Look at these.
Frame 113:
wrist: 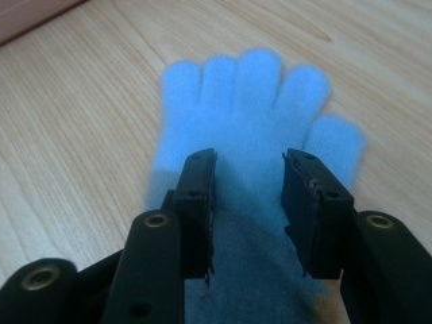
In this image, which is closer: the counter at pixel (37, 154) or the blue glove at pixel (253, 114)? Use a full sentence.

Of the counter at pixel (37, 154) and the blue glove at pixel (253, 114), the lower depth value goes to the blue glove.

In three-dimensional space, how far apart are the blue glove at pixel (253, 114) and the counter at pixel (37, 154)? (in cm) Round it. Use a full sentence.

Measured in 3D, the distance from the blue glove at pixel (253, 114) to the counter at pixel (37, 154) is 10 cm.

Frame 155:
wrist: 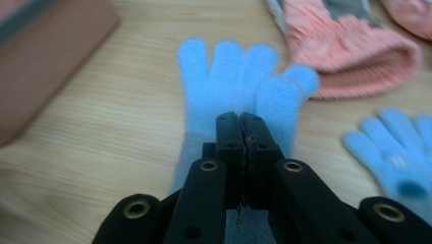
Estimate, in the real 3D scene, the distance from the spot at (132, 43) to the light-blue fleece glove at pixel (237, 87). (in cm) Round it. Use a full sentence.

The spot at (132, 43) and the light-blue fleece glove at pixel (237, 87) sit about 25 cm from each other.

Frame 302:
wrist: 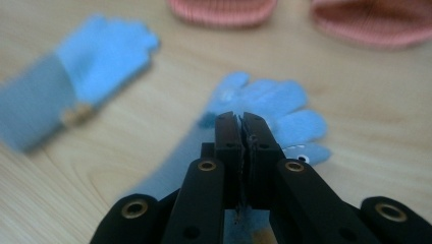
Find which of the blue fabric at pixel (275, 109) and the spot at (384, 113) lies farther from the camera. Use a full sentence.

For the blue fabric at pixel (275, 109) versus the spot at (384, 113), the deeper object is the spot at (384, 113).

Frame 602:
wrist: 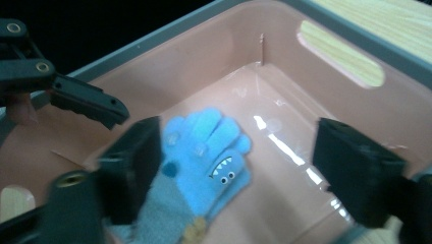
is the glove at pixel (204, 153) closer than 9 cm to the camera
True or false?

False.

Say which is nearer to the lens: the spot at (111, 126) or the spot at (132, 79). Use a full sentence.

Of the two, the spot at (111, 126) and the spot at (132, 79), the one nearest the camera is the spot at (111, 126).

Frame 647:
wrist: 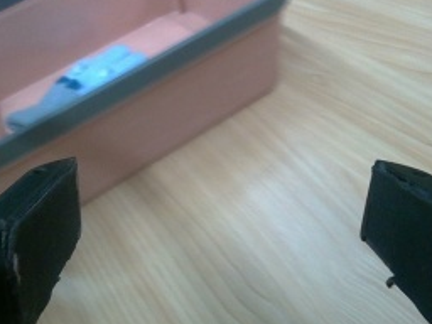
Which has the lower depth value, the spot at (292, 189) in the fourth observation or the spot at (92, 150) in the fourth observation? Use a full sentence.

For the spot at (292, 189) in the fourth observation versus the spot at (92, 150) in the fourth observation, closer to the camera is the spot at (292, 189) in the fourth observation.

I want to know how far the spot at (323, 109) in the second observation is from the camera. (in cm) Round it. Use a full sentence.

The spot at (323, 109) in the second observation lies at roughly 20 cm from the camera.

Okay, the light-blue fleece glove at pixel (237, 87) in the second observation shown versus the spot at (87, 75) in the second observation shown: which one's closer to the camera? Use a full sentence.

Of the light-blue fleece glove at pixel (237, 87) in the second observation shown and the spot at (87, 75) in the second observation shown, the camera is closer to the light-blue fleece glove at pixel (237, 87) in the second observation shown.

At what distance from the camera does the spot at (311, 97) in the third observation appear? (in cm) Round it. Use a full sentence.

The distance from the camera to the spot at (311, 97) in the third observation comes out to 16 cm.

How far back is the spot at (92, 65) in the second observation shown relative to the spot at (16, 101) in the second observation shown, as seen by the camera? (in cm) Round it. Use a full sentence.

The depth gap between the spot at (16, 101) in the second observation shown and the farther spot at (92, 65) in the second observation shown is 6 cm.

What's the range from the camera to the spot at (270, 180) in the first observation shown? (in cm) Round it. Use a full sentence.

The distance between the lens and the spot at (270, 180) in the first observation shown is 10 cm.

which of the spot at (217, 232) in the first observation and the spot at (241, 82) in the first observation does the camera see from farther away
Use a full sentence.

Of the spot at (217, 232) in the first observation and the spot at (241, 82) in the first observation, the more distant from the viewpoint is the spot at (241, 82) in the first observation.

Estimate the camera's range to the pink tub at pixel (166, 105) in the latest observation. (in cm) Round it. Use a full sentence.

In camera coordinates, the pink tub at pixel (166, 105) in the latest observation has a depth of 24 cm.

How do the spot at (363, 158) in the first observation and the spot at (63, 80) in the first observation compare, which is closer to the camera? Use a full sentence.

The nearer to the camera, of the spot at (363, 158) in the first observation and the spot at (63, 80) in the first observation, is the spot at (363, 158) in the first observation.

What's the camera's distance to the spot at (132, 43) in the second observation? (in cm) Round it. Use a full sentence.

The spot at (132, 43) in the second observation lies at roughly 31 cm from the camera.

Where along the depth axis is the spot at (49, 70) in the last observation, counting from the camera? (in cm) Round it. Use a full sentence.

The spot at (49, 70) in the last observation is at a depth of 36 cm.

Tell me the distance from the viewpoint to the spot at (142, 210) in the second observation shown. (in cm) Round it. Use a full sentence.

The estimated depth of the spot at (142, 210) in the second observation shown from the camera is 6 cm.

